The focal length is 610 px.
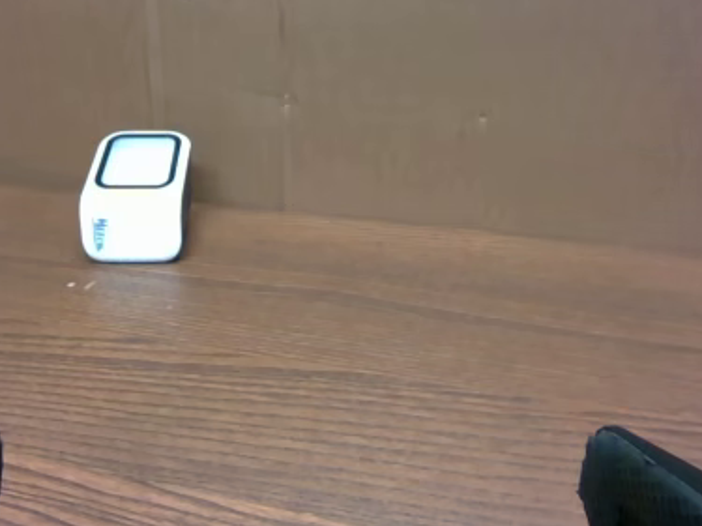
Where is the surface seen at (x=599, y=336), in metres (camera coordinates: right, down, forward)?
(0.184, 0.054, 0.475)

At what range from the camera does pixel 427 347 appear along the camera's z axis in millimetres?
449

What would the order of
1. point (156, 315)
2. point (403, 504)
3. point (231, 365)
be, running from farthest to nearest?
point (156, 315)
point (231, 365)
point (403, 504)

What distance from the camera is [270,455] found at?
1.134ft

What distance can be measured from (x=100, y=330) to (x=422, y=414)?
0.790ft

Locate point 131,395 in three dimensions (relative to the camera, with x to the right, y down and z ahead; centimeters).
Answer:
(-14.0, 8.5, 38.1)

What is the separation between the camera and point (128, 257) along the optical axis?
0.527 metres

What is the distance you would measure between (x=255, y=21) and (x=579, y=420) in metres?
0.439

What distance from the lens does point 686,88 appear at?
0.535 m

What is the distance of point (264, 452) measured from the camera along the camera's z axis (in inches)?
13.71

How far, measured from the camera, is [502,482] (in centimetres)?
34.3

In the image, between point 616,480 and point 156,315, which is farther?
point 156,315

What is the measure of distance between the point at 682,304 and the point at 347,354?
0.289 m

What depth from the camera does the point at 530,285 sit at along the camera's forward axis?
540 mm

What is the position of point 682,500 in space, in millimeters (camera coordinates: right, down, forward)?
(39, 28, 77)

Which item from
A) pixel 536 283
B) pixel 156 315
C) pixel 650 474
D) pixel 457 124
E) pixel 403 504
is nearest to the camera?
pixel 650 474

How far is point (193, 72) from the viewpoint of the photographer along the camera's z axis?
0.601 meters

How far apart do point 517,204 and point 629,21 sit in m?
0.185

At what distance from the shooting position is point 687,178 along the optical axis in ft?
1.874

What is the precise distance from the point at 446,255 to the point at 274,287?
17.0cm

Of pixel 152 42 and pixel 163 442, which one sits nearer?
pixel 163 442

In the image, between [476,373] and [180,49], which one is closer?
[476,373]

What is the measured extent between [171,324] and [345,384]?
0.476 ft
